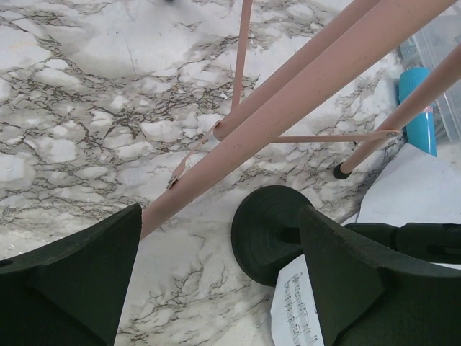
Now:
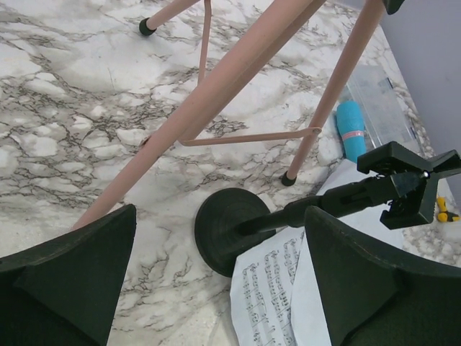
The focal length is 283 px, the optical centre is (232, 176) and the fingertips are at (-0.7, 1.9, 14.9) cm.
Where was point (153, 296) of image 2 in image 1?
[188, 311]
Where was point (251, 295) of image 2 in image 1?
[293, 306]
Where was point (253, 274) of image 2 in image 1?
[296, 285]
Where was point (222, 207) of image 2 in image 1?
[262, 211]
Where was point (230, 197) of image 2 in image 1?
[271, 198]
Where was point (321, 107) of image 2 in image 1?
[402, 110]
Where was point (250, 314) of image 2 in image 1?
[291, 326]
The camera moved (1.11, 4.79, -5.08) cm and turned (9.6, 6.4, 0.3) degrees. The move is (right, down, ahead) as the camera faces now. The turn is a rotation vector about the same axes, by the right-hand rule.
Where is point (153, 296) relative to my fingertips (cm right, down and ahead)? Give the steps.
Same point in image 1: (188, 311)
Lens distortion: small
With the camera's turn undone = (188, 311) rotated by (-9.6, -6.4, -0.3) degrees = (149, 380)
Disparity in y = 380 − 296 = 84 px
Pixels from centre = 380 − 176 = 204 px
Depth = (focal length × move down − pixels from centre × move ahead) / disparity = (283 × 4.79 − 204 × (-5.08)) / 84 = (1355.57 − (-1036.32)) / 84 = 2391.89 / 84 = 28.5 cm
Right of the camera = (x − centre x) × depth / focal length = (153 − 232) × 28.5 / 283 = -8.0 cm
Down from the camera = (y − centre y) × depth / focal length = (296 − 176) × 28.5 / 283 = 12.1 cm
From the fingertips = (right, down, depth) − fingertips = (-8.0, 12.1, 28.5) − (-0.7, 1.9, 14.9) = (-7.3, 10.2, 13.6) cm
Between the fingers? no
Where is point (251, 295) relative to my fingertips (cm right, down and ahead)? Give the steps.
Same point in image 1: (293, 306)
Lens distortion: small
With the camera's turn undone = (293, 306) rotated by (-9.6, -6.4, -0.3) degrees = (266, 365)
Disparity in y = 365 − 295 = 70 px
Pixels from centre = 365 − 176 = 189 px
Depth = (focal length × move down − pixels from centre × move ahead) / disparity = (283 × 4.79 − 189 × (-5.08)) / 70 = (1355.57 − (-960.12)) / 70 = 2315.69 / 70 = 33.1 cm
Right of the camera = (x − centre x) × depth / focal length = (251 − 232) × 33.1 / 283 = 2.2 cm
Down from the camera = (y − centre y) × depth / focal length = (295 − 176) × 33.1 / 283 = 13.9 cm
From the fingertips = (right, down, depth) − fingertips = (2.2, 13.9, 33.1) − (-0.7, 1.9, 14.9) = (2.9, 12.0, 18.2) cm
Between the fingers? no
